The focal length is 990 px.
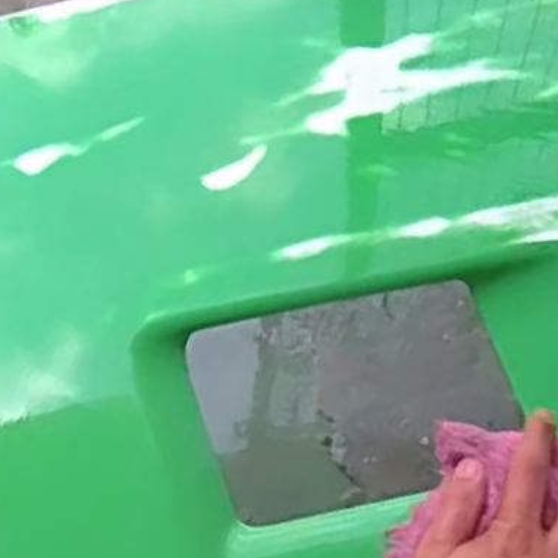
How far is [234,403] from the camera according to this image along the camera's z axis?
1.347 meters

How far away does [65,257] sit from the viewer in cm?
117.9

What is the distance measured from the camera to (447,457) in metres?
0.562

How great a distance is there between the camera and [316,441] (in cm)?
133.2

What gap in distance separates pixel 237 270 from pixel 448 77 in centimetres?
21.8

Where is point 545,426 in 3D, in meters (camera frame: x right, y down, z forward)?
(0.152, 0.084, 0.562)

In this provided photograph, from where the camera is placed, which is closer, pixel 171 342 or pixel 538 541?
pixel 538 541

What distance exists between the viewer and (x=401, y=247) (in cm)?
61.6

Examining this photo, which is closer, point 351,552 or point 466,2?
point 351,552

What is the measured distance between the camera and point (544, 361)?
1.984 feet

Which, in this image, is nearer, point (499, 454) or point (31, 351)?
point (499, 454)

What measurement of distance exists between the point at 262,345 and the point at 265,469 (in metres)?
0.166

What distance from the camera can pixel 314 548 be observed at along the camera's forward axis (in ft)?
1.779

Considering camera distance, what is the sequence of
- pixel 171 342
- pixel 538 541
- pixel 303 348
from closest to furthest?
pixel 538 541
pixel 171 342
pixel 303 348

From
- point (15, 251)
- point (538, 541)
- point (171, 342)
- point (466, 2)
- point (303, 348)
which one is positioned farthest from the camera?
point (303, 348)

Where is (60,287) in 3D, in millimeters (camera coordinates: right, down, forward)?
(-255, 9, 1162)

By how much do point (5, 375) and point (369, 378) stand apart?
1.655ft

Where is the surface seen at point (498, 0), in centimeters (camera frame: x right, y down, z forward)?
(16.2, -20.5, 72.6)

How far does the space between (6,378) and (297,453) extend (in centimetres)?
42.6

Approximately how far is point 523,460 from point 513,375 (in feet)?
0.240

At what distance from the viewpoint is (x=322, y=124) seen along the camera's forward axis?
0.663 m

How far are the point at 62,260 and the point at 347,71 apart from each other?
596mm

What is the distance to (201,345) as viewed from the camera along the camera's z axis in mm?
1340
